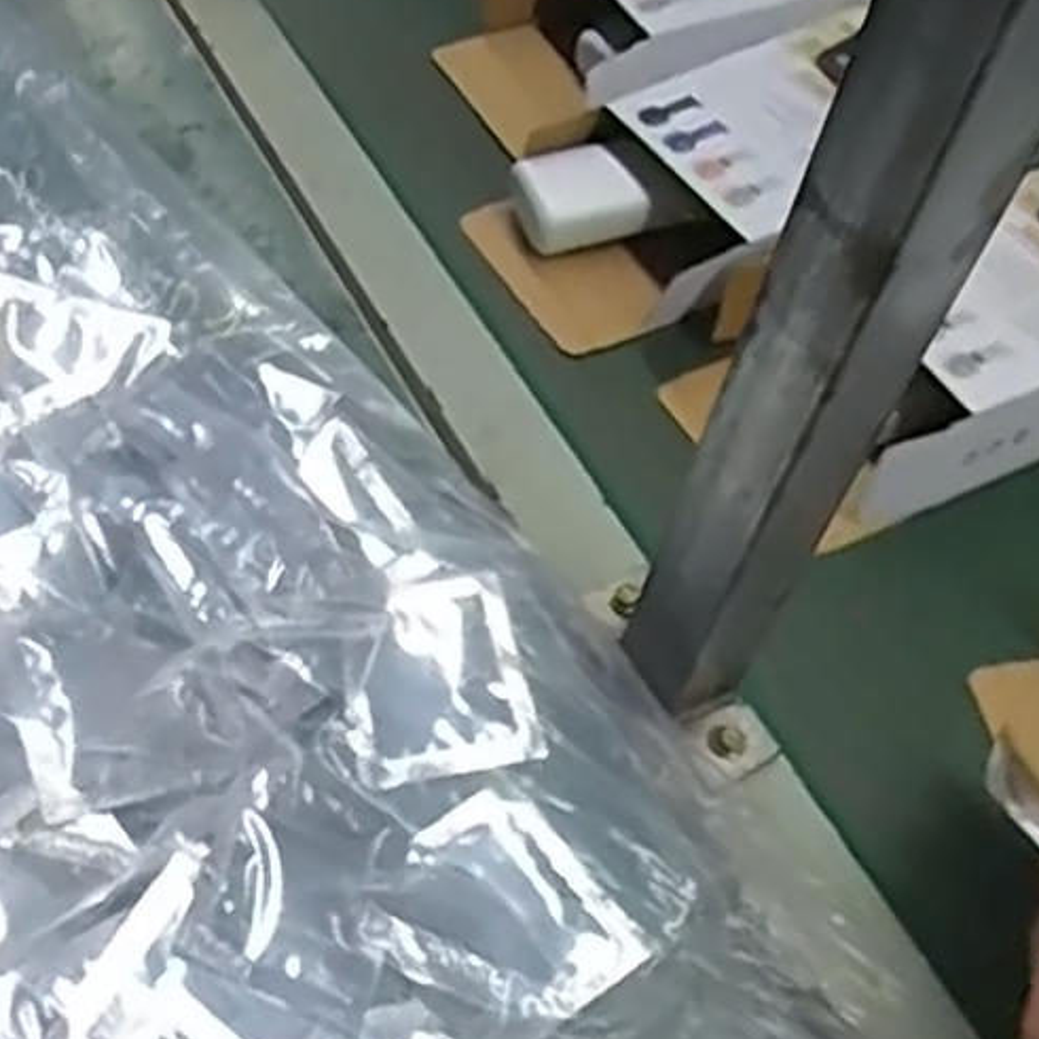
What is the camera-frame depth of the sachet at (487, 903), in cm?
38.7
